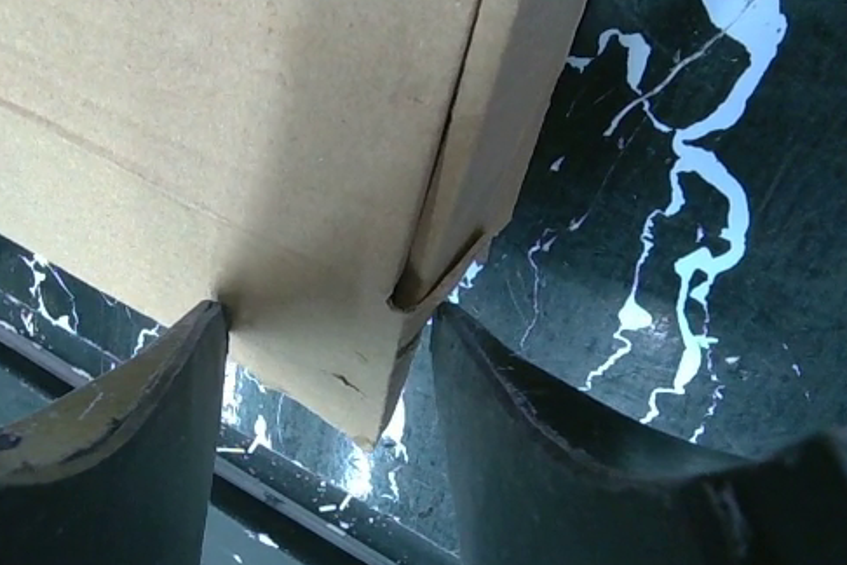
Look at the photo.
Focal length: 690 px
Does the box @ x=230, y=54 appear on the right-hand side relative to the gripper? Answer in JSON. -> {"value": false}
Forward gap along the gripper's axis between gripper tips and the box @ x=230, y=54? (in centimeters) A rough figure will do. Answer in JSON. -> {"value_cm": 2}
